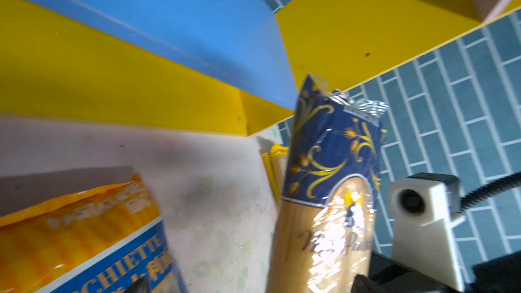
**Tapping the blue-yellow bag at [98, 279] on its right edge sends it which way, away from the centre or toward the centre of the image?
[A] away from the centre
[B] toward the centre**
A

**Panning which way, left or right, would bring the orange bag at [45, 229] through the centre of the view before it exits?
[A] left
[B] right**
A

